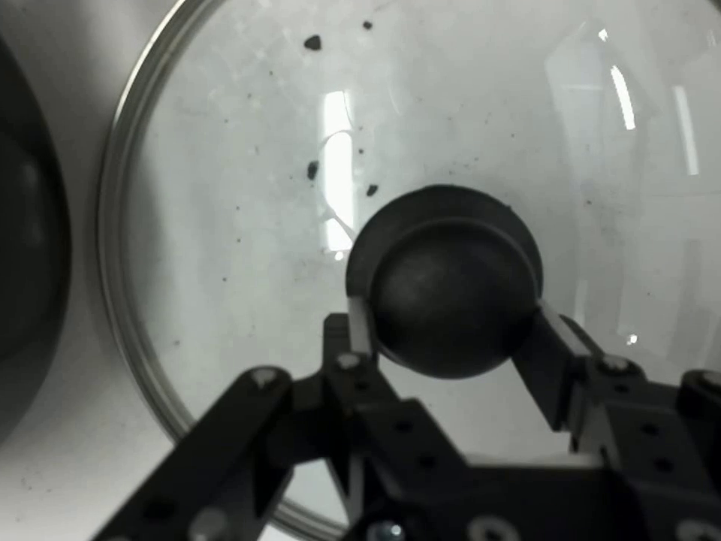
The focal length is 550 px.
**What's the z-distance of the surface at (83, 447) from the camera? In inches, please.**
It's roughly 9.5 in from the lens.

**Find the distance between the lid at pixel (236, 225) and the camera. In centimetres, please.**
About 21.1 cm.

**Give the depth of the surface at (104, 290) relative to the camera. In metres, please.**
Close to 0.220 m.

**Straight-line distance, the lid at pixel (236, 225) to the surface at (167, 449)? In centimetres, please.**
I'd say 10.6 cm.

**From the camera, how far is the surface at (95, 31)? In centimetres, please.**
20.0 cm.

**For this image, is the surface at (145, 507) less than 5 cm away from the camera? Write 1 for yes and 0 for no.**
0

